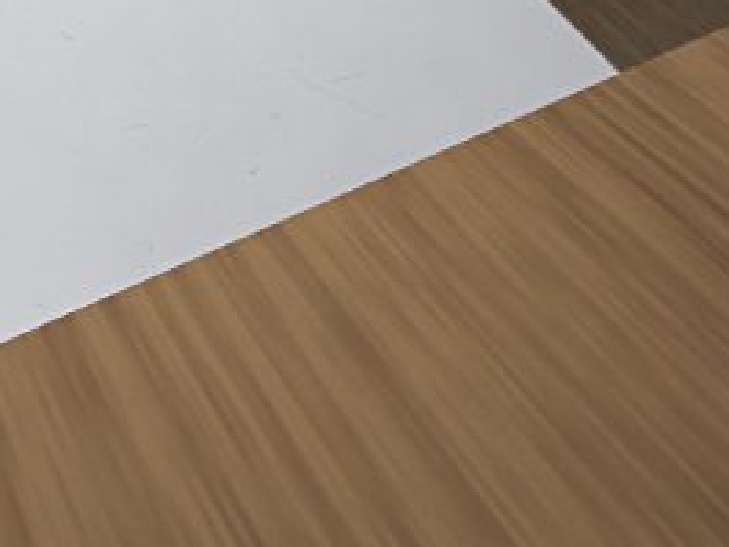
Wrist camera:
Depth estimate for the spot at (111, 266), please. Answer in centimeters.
30.0cm
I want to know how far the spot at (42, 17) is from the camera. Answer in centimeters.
39.0cm
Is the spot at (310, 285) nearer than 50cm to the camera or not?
yes
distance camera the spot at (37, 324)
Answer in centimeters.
28.8cm
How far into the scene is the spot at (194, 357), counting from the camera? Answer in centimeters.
27.4cm
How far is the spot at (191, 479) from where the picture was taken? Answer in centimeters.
25.0cm
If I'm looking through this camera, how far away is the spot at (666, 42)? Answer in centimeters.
165.7cm
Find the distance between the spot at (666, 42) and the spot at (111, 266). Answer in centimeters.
150.1cm
